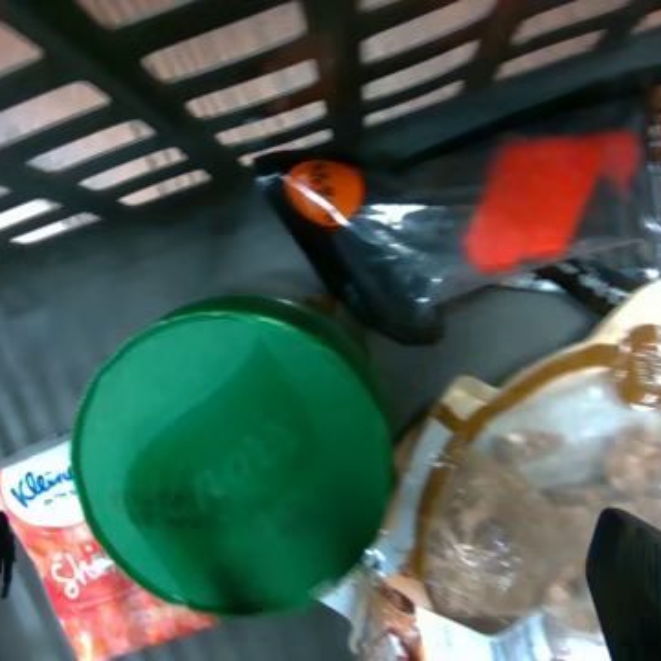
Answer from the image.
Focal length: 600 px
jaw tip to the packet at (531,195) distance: 5 in
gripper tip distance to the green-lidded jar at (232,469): 1 in
